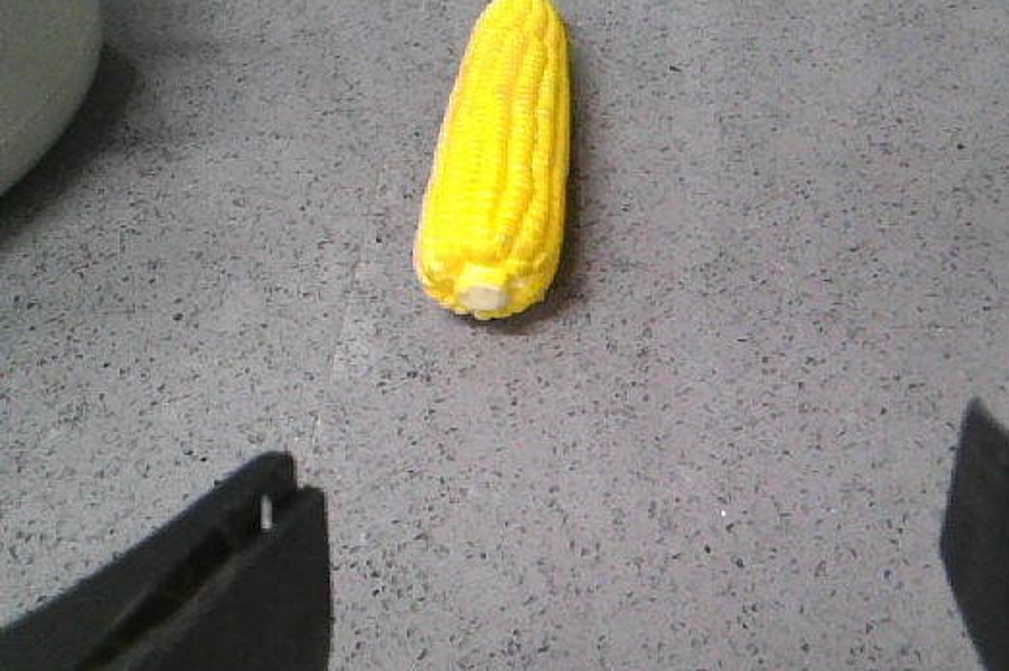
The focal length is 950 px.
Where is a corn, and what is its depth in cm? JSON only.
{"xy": [487, 255], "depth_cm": 31.1}
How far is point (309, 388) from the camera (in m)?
0.328
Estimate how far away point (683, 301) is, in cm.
34.3
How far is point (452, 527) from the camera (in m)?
0.292
